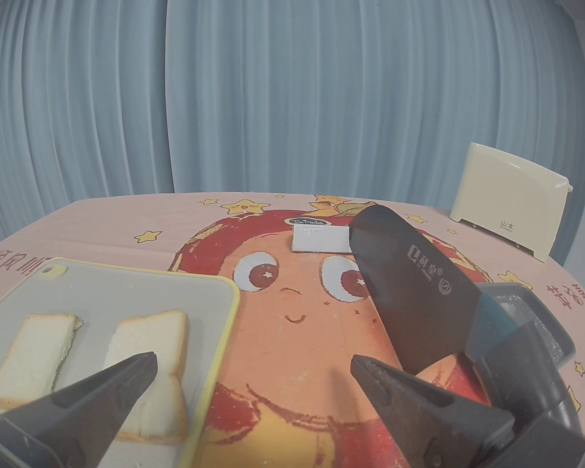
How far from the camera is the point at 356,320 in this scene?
0.140 meters

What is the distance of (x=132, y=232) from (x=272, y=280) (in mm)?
219

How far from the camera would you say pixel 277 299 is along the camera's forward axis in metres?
0.153

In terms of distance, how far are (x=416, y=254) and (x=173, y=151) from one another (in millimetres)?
973

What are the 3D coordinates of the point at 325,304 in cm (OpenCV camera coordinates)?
(2.5, 5.2, 15.2)

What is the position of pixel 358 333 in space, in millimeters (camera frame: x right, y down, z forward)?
(46, 65, 130)

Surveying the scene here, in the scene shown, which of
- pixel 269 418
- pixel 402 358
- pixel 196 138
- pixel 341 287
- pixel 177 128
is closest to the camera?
pixel 269 418

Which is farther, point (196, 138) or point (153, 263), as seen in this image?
point (196, 138)

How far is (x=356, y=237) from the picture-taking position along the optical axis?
8.03 inches

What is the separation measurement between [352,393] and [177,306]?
126mm

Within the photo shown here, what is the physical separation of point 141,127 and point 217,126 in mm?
378

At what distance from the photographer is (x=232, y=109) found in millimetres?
804

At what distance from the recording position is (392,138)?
868mm

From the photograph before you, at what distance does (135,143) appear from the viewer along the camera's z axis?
796mm

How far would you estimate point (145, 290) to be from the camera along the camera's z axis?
0.140 m

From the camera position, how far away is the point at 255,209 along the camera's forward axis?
34.1 centimetres

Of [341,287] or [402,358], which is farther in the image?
[341,287]

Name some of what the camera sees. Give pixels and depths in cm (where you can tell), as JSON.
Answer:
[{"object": "cream toaster", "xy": [510, 198]}, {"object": "black-bladed knife", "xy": [409, 283], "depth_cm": 12.0}, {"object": "small white tag", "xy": [321, 237], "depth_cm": 21.9}, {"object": "dark tray", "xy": [543, 333]}]
